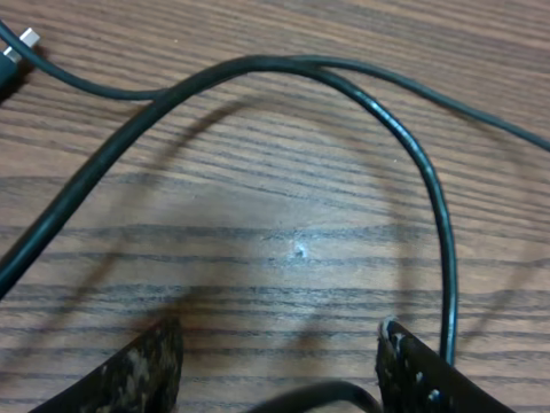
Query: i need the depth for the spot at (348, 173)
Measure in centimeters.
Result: about 14.8 cm
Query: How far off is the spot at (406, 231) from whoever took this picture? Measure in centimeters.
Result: about 14.6 cm
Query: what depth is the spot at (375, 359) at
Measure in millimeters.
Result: about 135 mm
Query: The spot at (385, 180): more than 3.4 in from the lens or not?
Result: yes
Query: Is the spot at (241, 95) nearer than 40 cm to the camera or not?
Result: yes
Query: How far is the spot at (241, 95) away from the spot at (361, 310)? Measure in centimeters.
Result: about 9.5 cm
